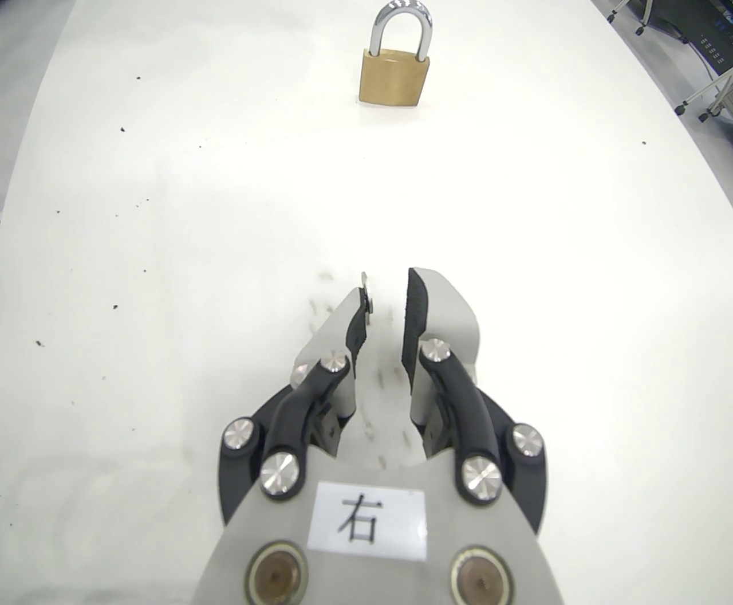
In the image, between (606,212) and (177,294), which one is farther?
(606,212)

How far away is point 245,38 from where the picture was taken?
199 millimetres

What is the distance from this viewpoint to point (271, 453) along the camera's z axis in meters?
0.062

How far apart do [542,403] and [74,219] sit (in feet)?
0.890

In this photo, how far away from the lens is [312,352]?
0.091 meters

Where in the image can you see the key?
[366,293]

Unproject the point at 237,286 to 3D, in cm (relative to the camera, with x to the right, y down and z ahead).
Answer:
(-6.7, -0.1, 13.7)

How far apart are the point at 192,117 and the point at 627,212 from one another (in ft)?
1.006

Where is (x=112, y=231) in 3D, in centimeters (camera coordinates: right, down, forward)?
(-14.0, -3.1, 14.0)

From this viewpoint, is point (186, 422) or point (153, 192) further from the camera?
point (153, 192)

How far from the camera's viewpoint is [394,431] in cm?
12.4

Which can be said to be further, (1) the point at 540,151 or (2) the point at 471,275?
(1) the point at 540,151

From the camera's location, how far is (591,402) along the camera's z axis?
0.466 feet

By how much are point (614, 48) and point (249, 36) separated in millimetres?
371

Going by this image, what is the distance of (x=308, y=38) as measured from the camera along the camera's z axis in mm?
206

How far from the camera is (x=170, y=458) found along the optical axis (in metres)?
0.110

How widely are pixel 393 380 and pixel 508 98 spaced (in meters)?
0.232

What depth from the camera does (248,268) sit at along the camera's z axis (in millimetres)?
140
